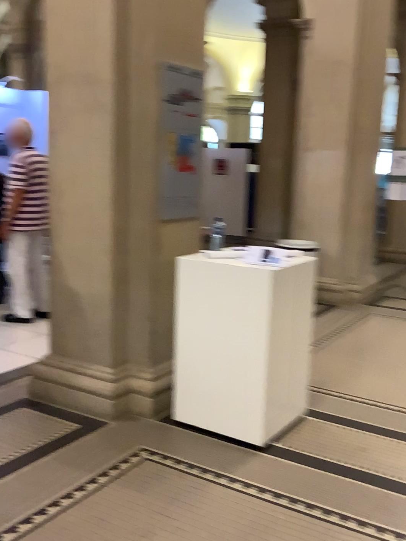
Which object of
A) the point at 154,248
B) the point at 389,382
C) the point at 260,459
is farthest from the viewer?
the point at 389,382

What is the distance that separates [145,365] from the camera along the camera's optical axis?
372 cm

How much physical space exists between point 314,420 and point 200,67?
2.27 meters

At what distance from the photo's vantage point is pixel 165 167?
3.70 metres

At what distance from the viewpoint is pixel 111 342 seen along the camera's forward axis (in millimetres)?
3685

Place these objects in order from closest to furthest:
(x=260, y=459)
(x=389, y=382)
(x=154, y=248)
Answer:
1. (x=260, y=459)
2. (x=154, y=248)
3. (x=389, y=382)

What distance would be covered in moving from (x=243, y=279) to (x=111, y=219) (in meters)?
0.90

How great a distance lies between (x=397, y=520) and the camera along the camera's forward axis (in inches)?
104

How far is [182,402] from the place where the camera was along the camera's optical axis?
354 centimetres

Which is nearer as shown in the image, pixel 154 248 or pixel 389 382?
pixel 154 248

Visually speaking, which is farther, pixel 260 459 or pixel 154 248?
pixel 154 248

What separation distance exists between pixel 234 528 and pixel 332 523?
43 cm

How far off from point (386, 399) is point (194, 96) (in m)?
2.34

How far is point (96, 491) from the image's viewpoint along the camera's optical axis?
2.82m

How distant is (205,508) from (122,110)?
218 cm

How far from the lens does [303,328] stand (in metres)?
3.47

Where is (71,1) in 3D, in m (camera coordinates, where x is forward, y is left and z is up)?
(3.52, 0.75, 1.53)

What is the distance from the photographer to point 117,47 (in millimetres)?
3446

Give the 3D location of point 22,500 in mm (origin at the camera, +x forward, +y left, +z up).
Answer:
(2740, 807, -1027)

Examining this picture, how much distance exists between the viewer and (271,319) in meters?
3.18

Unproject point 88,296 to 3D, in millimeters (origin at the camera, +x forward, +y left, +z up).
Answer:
(3734, 697, -160)

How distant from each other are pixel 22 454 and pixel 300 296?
1.70 m
